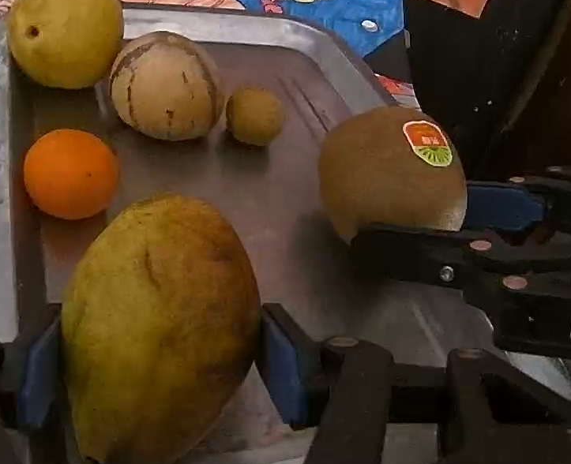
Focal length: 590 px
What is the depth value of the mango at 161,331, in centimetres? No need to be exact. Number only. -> 12
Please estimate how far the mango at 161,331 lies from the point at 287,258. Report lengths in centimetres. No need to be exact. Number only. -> 11
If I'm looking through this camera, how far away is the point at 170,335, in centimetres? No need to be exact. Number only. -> 12
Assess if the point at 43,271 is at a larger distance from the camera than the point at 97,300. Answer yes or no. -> yes
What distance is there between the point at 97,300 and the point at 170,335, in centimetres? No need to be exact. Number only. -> 2
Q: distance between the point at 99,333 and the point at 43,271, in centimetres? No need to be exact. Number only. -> 7
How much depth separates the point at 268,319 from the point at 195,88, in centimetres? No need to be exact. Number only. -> 10
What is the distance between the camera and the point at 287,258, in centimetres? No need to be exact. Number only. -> 22
